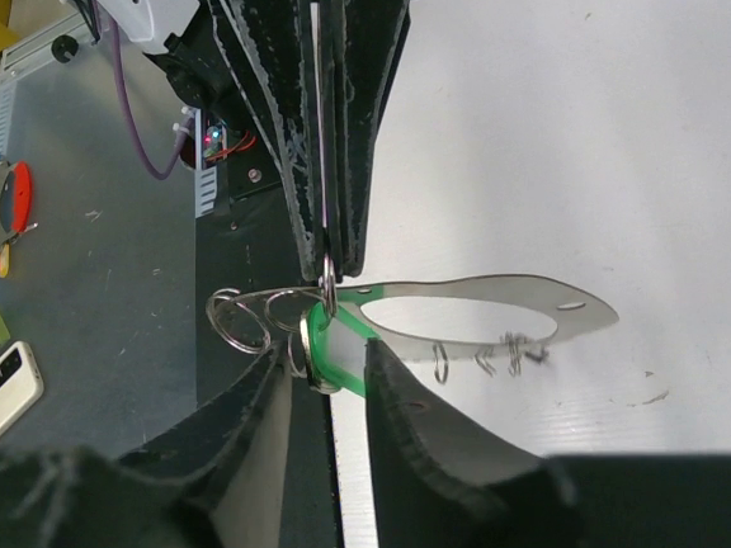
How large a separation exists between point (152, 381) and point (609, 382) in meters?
0.405

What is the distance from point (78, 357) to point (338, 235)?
21.84 inches

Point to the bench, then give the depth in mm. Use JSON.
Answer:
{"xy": [682, 131], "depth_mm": 419}

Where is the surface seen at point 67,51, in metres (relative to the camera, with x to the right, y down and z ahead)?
(-0.428, -0.320, 0.764)

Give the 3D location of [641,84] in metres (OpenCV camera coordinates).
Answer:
(0.215, -0.148, 0.442)

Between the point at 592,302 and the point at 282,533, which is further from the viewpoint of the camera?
the point at 282,533

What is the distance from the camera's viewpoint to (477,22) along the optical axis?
0.522m

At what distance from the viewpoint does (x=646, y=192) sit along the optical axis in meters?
0.414

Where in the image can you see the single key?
[343, 359]

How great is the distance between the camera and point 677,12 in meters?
0.451

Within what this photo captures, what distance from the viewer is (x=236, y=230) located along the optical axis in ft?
1.792

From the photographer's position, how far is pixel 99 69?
0.736 metres

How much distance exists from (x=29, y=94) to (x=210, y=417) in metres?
0.891

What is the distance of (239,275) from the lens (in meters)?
0.526

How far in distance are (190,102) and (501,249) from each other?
0.338 meters

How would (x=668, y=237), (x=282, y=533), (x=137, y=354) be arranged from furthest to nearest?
(x=137, y=354)
(x=282, y=533)
(x=668, y=237)

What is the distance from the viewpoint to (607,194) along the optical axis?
1.392ft

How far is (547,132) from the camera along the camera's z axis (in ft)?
1.506

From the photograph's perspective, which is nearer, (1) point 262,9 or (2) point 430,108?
(1) point 262,9
